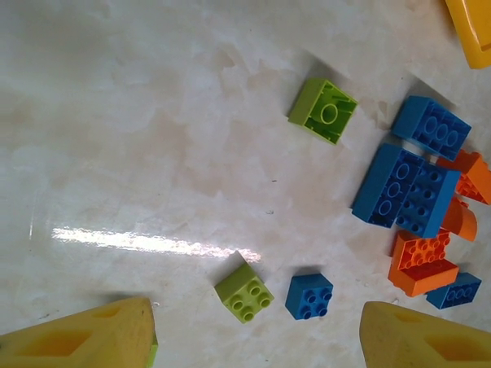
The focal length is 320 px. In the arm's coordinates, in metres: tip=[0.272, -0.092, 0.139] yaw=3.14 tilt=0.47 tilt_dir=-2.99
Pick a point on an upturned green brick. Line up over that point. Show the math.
Upturned green brick: at (323, 111)
Spot straight below the gripper: (165, 183)
Gap right in the image: about 0.103 m
Gap up in the image: about 0.041 m
Image right, in the arm's axes = (cos(yaw), sin(yaw)) = (cos(3.14), sin(3.14)) = (-1.000, 0.002)
Image up, in the arm's axes = (-sin(yaw), cos(yaw)) = (-0.002, -1.000)
Move = gap right * image right + gap up * image up = 0.103 * (-1.000, 0.002) + 0.041 * (-0.002, -1.000) = (-0.103, -0.041) m
Target = tip + move = (0.272, -0.092) + (-0.103, -0.041) = (0.169, -0.133) m
Length of the move = sqrt((-0.103)^2 + (-0.041)^2) = 0.111 m
Lined up before the move (within 0.02 m)? 0.111 >= 0.02, so no
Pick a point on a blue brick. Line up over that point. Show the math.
Blue brick: at (309, 295)
Spot straight below the gripper: (165, 183)
Gap right in the image: about 0.101 m
Gap up in the image: about -0.105 m
Image right, in the arm's axes = (cos(yaw), sin(yaw)) = (cos(3.14), sin(3.14)) = (-1.000, 0.002)
Image up, in the arm's axes = (-sin(yaw), cos(yaw)) = (-0.002, -1.000)
Move = gap right * image right + gap up * image up = 0.101 * (-1.000, 0.002) + (-0.105) * (-0.002, -1.000) = (-0.101, 0.105) m
Target = tip + move = (0.272, -0.092) + (-0.101, 0.105) = (0.171, 0.013) m
Length of the move = sqrt((-0.101)^2 + 0.105^2) = 0.146 m
Lined up before the move (within 0.02 m)? 0.146 >= 0.02, so no
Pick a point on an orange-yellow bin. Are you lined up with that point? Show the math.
Orange-yellow bin: at (484, 28)
Spot straight below the gripper: (165, 183)
Gap right in the image: about 0.212 m
Gap up in the image: about 0.093 m
Image right, in the arm's axes = (cos(yaw), sin(yaw)) = (cos(3.14), sin(3.14)) = (-1.000, 0.002)
Image up, in the arm's axes = (-sin(yaw), cos(yaw)) = (-0.002, -1.000)
Move = gap right * image right + gap up * image up = 0.212 * (-1.000, 0.002) + 0.093 * (-0.002, -1.000) = (-0.212, -0.093) m
Target = tip + move = (0.272, -0.092) + (-0.212, -0.093) = (0.060, -0.185) m
Length of the move = sqrt((-0.212)^2 + (-0.093)^2) = 0.232 m
Lined up (within 0.02 m)? 0.232 >= 0.02, so no
